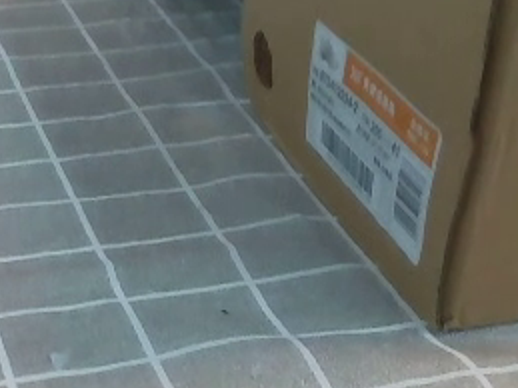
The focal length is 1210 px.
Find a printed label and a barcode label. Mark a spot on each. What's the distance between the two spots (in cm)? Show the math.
Printed label: pixel (367, 131), depth ≈ 44.6 cm
Barcode label: pixel (407, 211), depth ≈ 42.5 cm
Difference in the image plane ≈ 3.4 cm
Depth difference = 44.6 − 42.5 = 2.1 cm
Total distance = √(difference in the image plane² + depth difference²) = √(3.4² + 2.1²) = 4.0 cm
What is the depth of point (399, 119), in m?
0.420
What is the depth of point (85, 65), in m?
0.613
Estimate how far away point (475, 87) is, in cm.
37.0
